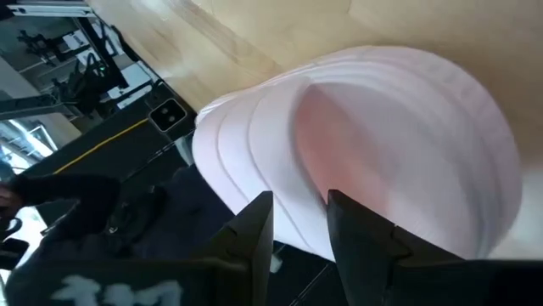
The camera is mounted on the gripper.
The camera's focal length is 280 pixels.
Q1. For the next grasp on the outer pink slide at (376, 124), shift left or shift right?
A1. right

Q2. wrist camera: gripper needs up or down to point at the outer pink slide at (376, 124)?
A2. up

